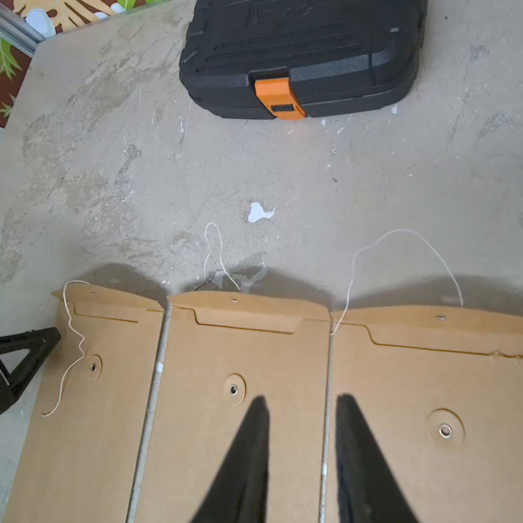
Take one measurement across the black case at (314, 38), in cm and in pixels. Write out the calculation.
Physical span ≈ 25.0 cm
Edge pixels: (179, 75), (426, 9)
Apparent span = √((426 - 179)² + (75 - 9)²) = 256 px
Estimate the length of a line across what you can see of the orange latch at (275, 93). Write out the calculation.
Physical span ≈ 4.8 cm
Edge pixels: (268, 78), (289, 119)
Apparent span = √((289 - 268)² + (119 - 78)²) = 46 px
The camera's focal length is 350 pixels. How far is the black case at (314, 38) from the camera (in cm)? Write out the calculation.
Depth = focal length · physical span / apparent span = 350 · 25.0 / 256 = 34.2 cm
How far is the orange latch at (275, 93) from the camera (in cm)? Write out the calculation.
Depth = focal length · physical span / apparent span = 350 · 4.8 / 46 = 36.5 cm
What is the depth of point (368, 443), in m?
0.075
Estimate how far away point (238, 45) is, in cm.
34.9
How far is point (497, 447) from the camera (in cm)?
22.8
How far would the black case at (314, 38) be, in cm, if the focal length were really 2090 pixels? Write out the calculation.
Depth = focal length · physical span / apparent span = 2090 · 25.0 / 256 = 204.1 cm
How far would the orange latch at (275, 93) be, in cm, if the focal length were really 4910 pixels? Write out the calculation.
Depth = focal length · physical span / apparent span = 4910 · 4.8 / 46 = 512.3 cm
